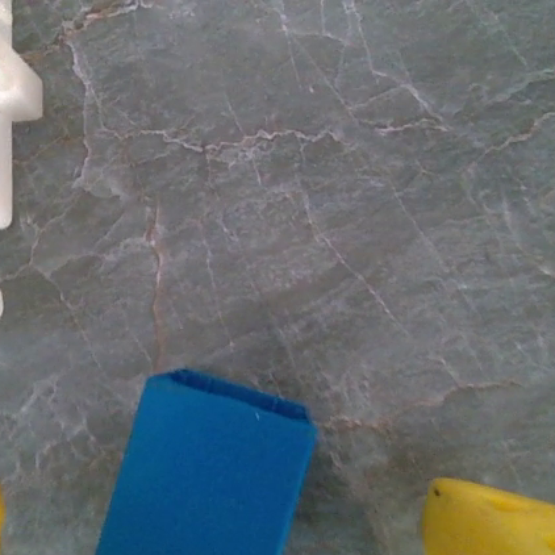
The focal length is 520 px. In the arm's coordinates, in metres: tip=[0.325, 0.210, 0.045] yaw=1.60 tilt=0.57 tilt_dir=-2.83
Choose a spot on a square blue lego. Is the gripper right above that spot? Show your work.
Square blue lego: at (220, 450)
Going straight down, the gripper lands at: (213, 504)
Gap right in the image ≈ 0.002 m
Gap up in the image ≈ 0.010 m
Image right, in the arm's axes = (cos(yaw), sin(yaw)) = (cos(1.60), sin(1.60)) = (-0.029, 1.000)
Image up, in the arm's axes = (-sin(yaw), cos(yaw)) = (-1.000, -0.029)
Move = gap right × image right + gap up × image up = 0.002 × (-0.029, 1.000) + 0.010 × (-1.000, -0.029) = (-0.010, 0.002) m
New position = tip + move = (0.325, 0.210) + (-0.010, 0.002) = (0.315, 0.212) m
Length of the move = √((-0.010)² + 0.002²) = 0.010 m
Lined up (within 0.02 m)? 0.010 < 0.02, so yes
